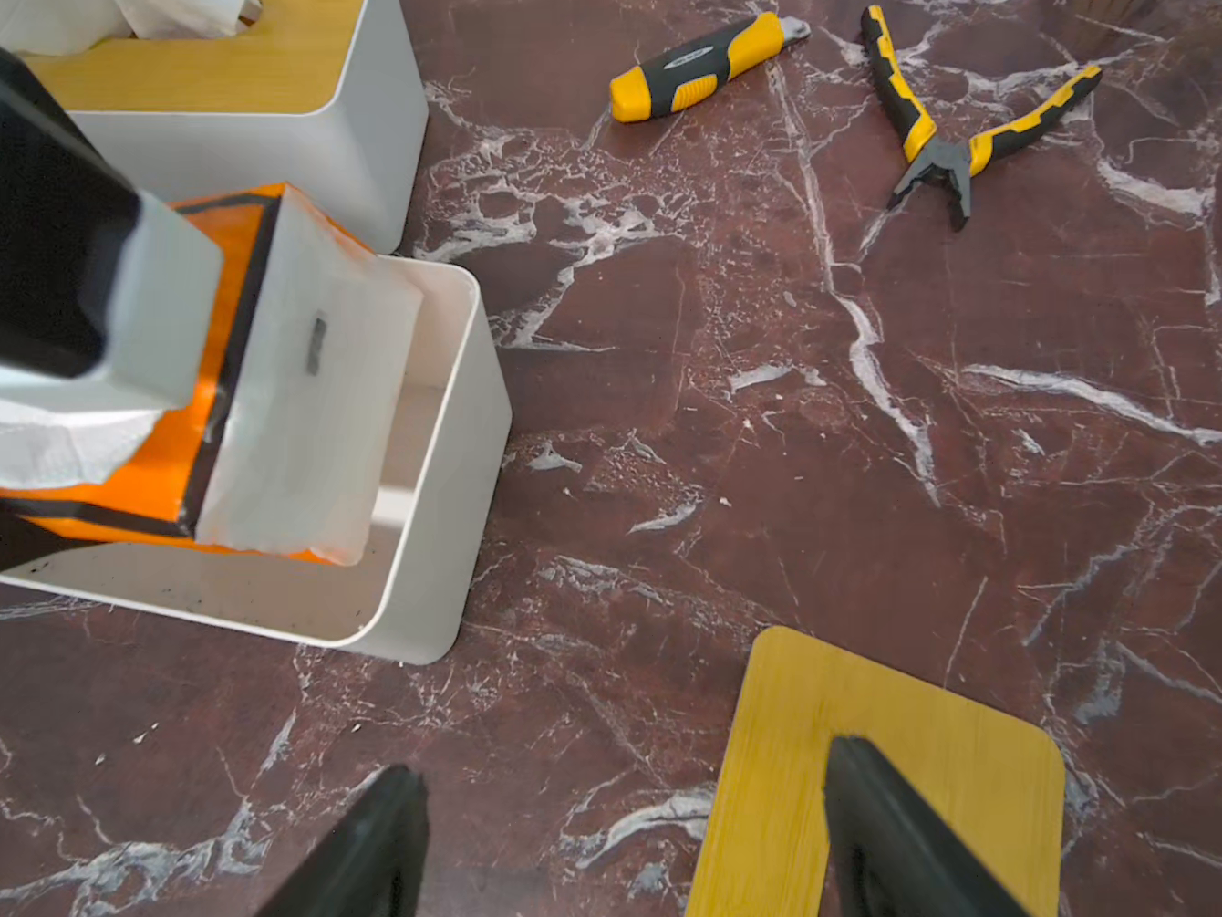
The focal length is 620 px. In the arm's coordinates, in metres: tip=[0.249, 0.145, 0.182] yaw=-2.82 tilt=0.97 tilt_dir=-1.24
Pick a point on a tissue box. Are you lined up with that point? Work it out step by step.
Tissue box: pixel (295, 102)
Going straight down, the gripper lands at: (632, 778)
Offset right in the picture ≈ -0.147 m
Offset up in the picture ≈ 0.239 m
Picture right, in the arm's axes = (cos(yaw), sin(yaw)) = (cos(-2.82), sin(-2.82)) = (-0.949, -0.316)
Picture up, in the arm's axes = (-sin(yaw), cos(yaw)) = (0.316, -0.949)
Move = offset right × picture right + offset up × picture up = -0.147 × (-0.949, -0.316) + 0.239 × (0.316, -0.949) = (0.215, -0.180) m
Goal = tip + move = (0.249, 0.145) + (0.215, -0.180) = (0.464, -0.035) m
Length of the move = √(0.215² + (-0.180)²) = 0.280 m
Lined up (within 0.02 m)? 0.280 ≥ 0.02, so no
